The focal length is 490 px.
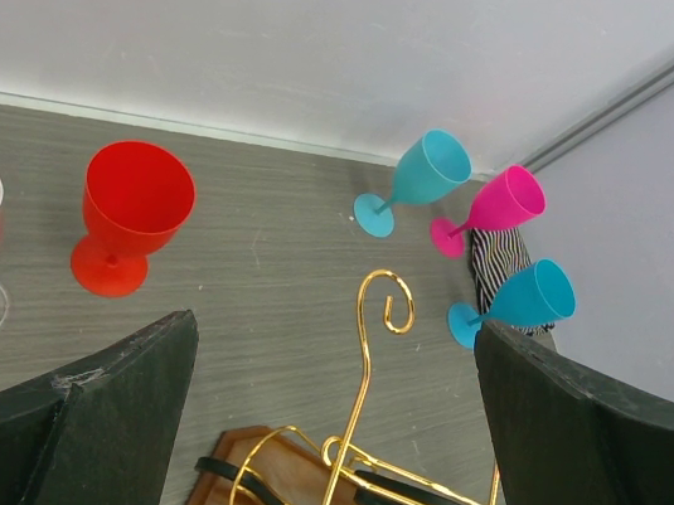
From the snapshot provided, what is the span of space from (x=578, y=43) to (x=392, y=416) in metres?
0.573

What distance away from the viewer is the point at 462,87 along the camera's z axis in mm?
724

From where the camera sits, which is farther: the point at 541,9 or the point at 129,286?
the point at 541,9

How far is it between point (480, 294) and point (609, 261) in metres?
0.253

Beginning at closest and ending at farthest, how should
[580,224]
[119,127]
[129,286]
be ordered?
[129,286] < [119,127] < [580,224]

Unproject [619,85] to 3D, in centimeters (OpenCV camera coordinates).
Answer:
(46.4, -27.5, 80.5)

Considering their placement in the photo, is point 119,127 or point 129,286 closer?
point 129,286

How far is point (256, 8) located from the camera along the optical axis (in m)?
0.523

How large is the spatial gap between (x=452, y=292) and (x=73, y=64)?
593 millimetres

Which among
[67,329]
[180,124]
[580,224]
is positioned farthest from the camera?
[580,224]

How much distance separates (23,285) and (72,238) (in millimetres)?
67

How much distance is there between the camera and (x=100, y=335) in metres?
0.481

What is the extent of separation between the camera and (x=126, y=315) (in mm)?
502

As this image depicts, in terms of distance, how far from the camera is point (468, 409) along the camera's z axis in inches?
27.43

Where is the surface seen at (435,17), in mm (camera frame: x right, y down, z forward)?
(117, -279, 588)

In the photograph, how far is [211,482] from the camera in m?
0.469

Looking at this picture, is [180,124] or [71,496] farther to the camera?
[180,124]

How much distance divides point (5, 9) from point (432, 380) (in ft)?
2.098

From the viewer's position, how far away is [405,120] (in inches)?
30.23

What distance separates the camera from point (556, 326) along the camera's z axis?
92.6 cm

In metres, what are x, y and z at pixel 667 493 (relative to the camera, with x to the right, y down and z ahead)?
(0.043, 0.031, 0.062)

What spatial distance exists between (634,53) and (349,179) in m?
0.466

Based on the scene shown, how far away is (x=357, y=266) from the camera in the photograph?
69.8 centimetres
